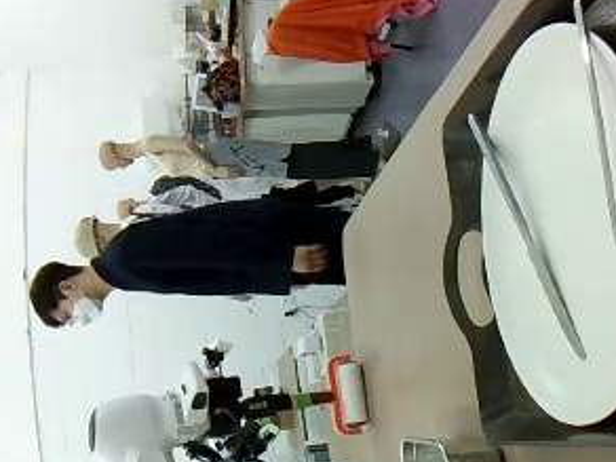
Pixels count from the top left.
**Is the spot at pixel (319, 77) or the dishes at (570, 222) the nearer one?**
the dishes at (570, 222)

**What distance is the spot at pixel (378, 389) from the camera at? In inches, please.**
45.4 inches

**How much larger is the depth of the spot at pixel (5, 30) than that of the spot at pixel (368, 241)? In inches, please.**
125.8 inches

